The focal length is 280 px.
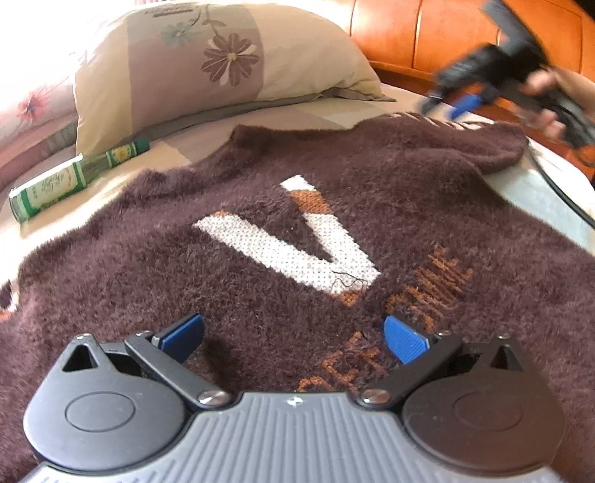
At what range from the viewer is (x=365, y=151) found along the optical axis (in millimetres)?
291

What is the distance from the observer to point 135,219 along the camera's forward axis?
0.698 ft

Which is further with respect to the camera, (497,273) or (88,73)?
(88,73)

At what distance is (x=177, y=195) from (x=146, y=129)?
24.1 centimetres

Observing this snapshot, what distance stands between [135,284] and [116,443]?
0.15 m

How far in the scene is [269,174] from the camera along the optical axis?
261 mm

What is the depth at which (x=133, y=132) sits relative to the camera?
36.0 cm

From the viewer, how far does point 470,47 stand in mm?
497

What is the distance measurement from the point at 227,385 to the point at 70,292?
5.55 inches

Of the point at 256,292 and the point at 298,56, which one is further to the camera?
the point at 298,56

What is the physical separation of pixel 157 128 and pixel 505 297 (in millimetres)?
499

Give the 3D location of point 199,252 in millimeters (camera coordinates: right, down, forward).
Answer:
(-66, 2, 185)

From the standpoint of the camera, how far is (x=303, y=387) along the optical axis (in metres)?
0.12

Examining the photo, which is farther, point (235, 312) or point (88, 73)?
point (88, 73)

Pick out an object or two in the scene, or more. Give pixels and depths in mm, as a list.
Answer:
- bed (409,100): 581 mm
- orange headboard (446,33): 525 mm
- pillow (208,60): 365 mm
- green bottle (74,178): 283 mm

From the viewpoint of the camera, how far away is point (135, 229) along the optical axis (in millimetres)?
202

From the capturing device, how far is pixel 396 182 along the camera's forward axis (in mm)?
237

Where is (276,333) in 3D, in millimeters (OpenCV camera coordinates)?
(-10, 45, 144)
